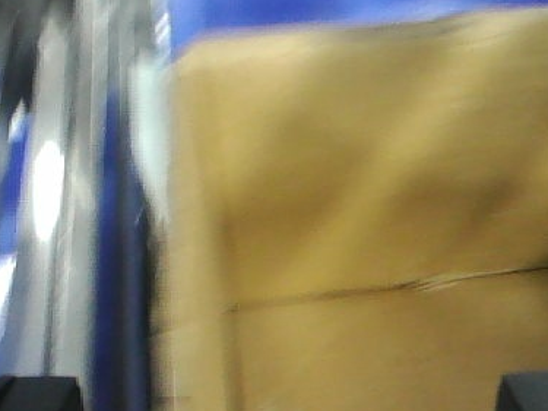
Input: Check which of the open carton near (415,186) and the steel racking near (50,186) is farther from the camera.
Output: The steel racking
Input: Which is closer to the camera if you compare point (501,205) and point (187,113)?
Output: Point (187,113)
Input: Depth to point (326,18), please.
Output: About 0.717 m
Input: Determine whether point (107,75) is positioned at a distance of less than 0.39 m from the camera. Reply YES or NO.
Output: NO
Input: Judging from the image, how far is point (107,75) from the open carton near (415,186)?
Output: About 0.346 m
